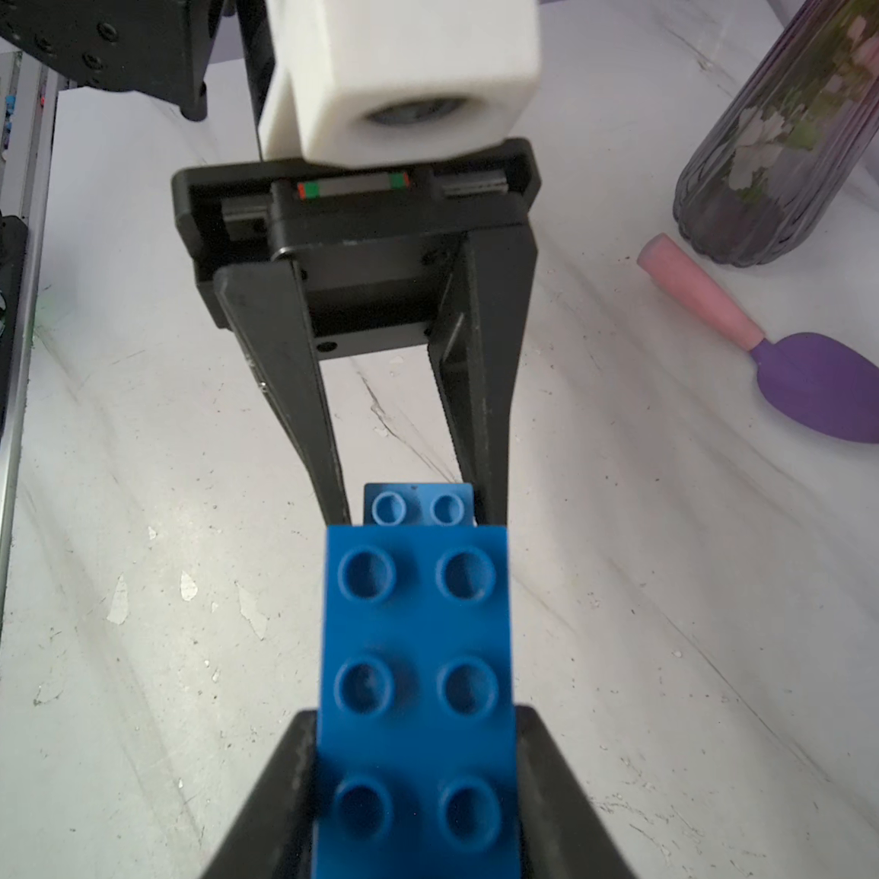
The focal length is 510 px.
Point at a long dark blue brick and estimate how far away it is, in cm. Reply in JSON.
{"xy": [416, 679], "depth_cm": 7.9}
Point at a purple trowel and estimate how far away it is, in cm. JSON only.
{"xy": [825, 386], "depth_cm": 35.8}
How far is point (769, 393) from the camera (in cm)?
36.6
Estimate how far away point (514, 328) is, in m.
0.145
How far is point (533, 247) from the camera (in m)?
0.147
